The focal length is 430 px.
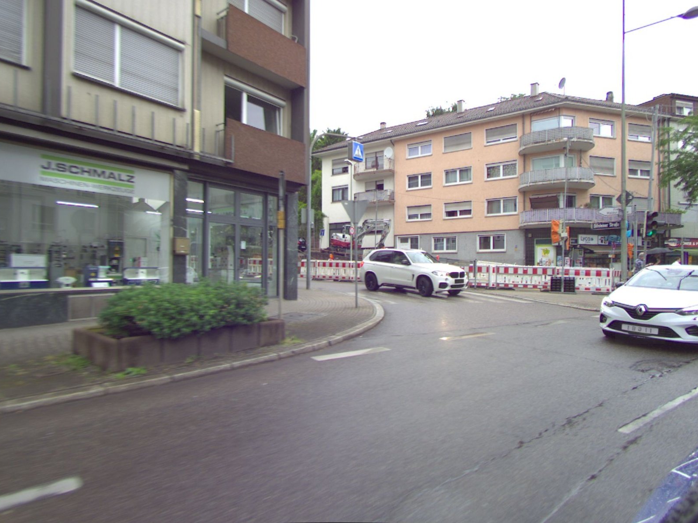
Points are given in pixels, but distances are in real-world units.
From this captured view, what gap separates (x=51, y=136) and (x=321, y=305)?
23.4ft

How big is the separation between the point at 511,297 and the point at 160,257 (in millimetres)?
11899

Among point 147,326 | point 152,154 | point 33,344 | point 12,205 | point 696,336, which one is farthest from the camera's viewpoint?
point 12,205

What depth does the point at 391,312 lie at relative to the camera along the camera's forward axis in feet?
37.7

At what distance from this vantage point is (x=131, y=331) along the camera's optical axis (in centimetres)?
577

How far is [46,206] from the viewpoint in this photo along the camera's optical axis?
39.3 ft

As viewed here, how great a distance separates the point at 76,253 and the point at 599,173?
1318 inches

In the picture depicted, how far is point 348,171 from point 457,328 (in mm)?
35860

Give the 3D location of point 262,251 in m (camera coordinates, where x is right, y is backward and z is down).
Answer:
(-2.56, -12.74, -0.29)

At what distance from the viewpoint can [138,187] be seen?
965 cm

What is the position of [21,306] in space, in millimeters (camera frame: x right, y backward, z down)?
(-6034, -7839, 797)

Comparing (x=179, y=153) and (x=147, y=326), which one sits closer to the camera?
(x=147, y=326)

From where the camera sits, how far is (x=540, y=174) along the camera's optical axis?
1228 inches

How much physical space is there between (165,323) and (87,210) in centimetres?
1198

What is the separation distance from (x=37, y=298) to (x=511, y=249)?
104 ft

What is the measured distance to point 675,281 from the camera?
921cm

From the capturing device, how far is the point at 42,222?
1190 cm

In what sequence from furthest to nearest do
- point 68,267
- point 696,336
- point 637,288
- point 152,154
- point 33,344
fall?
point 68,267
point 152,154
point 637,288
point 696,336
point 33,344

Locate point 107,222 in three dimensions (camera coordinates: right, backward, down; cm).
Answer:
(-872, -1544, -136)

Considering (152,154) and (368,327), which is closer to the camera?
(368,327)

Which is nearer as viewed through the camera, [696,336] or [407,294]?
[696,336]

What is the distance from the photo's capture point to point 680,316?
7344 millimetres

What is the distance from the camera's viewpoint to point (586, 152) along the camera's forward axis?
31994 millimetres
